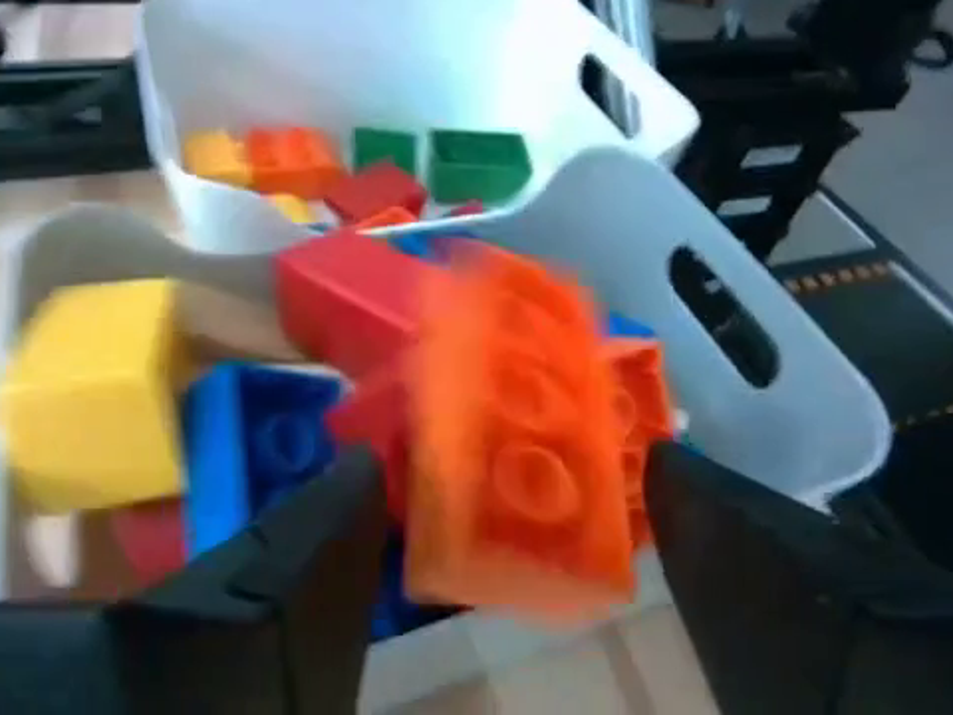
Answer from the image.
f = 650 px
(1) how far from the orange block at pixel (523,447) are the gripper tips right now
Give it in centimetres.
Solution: Roughly 0.7 cm.
